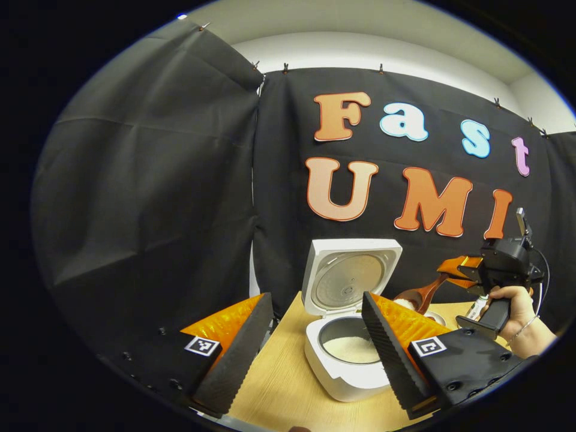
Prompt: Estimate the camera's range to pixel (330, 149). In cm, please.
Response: 76.3

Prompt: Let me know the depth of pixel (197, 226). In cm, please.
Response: 60.5

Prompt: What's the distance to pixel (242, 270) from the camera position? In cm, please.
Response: 88.3

